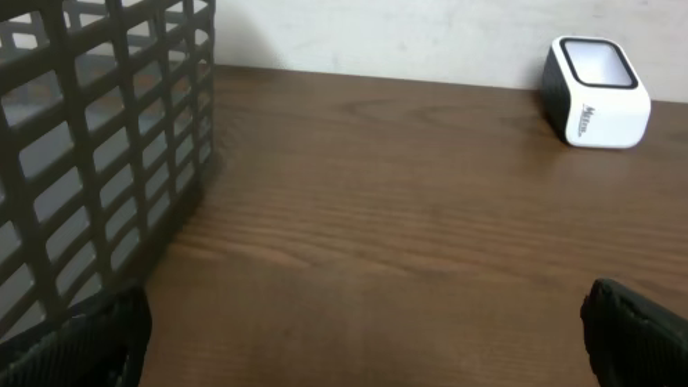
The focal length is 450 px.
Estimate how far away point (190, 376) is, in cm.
24.9
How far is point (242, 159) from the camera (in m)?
0.429
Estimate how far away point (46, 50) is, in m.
0.165
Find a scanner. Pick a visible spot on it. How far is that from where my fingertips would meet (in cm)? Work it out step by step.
Where the fingertips would meet: pixel (358, 306), depth ~ 9.5 cm
Scanner: pixel (594, 93), depth ~ 45.6 cm
Forward = object depth - fingertip depth = 45.6 - 9.5 = 36.1 cm
Right of the fingertips ~ 23.7 cm
Down from the fingertips ~ -8.9 cm
Distance = sqrt(forward**2 + right**2 + down**2) = sqrt(36.1**2 + 23.7**2 + (-8.9)**2) = 44.1 cm
